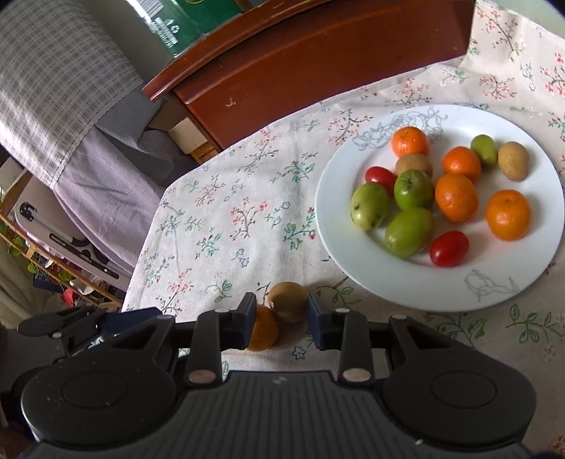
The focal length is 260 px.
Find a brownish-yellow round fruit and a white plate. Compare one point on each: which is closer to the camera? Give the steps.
Brownish-yellow round fruit: pixel (287, 297), depth ~ 16.7 cm
White plate: pixel (495, 270), depth ~ 11.2 cm
Comparison: 11.2 < 16.7
Closer to the camera: white plate
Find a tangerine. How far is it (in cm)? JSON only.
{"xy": [456, 191], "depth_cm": 13.1}
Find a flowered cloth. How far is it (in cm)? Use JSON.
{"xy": [234, 228], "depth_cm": 27.6}
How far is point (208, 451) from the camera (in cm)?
3.4
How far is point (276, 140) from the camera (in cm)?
32.4
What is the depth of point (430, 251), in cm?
13.8
